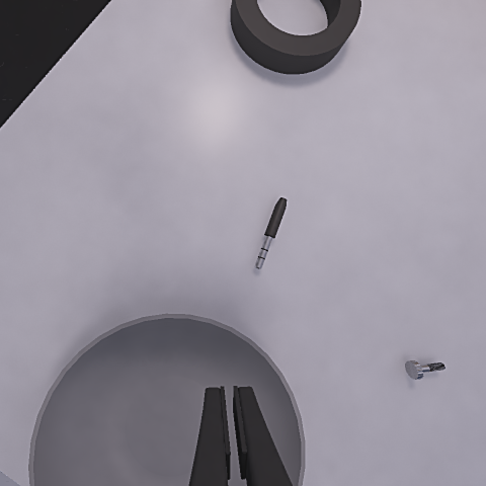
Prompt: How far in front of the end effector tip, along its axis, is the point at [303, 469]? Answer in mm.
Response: 32 millimetres

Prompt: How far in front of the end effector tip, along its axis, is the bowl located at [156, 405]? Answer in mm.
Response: 73 millimetres

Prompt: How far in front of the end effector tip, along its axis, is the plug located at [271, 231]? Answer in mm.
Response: 141 millimetres

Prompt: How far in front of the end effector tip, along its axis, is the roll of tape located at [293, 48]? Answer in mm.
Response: 205 millimetres

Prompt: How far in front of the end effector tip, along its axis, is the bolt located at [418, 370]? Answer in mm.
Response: 87 millimetres

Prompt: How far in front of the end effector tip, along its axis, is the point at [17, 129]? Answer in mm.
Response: 182 millimetres

